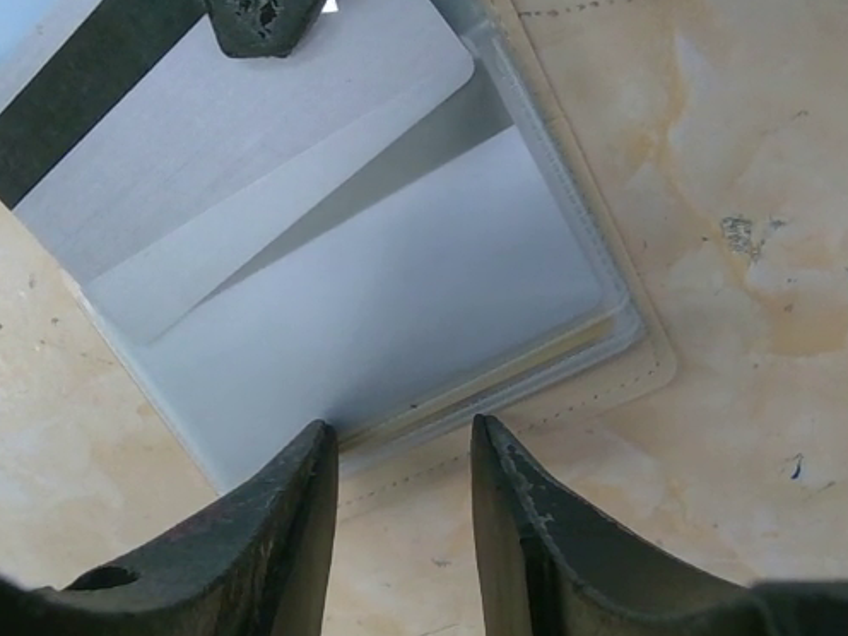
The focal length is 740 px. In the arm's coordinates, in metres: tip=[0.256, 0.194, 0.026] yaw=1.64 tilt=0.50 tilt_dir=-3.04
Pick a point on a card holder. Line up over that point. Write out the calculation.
Card holder: at (416, 306)
Spot straight below the gripper: (403, 422)
Error right in the image ≈ 0.003 m
Error up in the image ≈ 0.025 m
Image right, in the arm's axes = (cos(yaw), sin(yaw)) = (cos(1.64), sin(1.64)) = (-0.069, 0.998)
Image up, in the arm's axes = (-sin(yaw), cos(yaw)) = (-0.998, -0.069)
Move = error right × image right + error up × image up = 0.003 × (-0.069, 0.998) + 0.025 × (-0.998, -0.069) = (-0.025, 0.001) m
Goal = tip + move = (0.256, 0.194) + (-0.025, 0.001) = (0.231, 0.195) m
Length of the move = √((-0.025)² + 0.001²) = 0.025 m
Lined up before the move (within 0.02 m)? 0.025 ≥ 0.02, so no
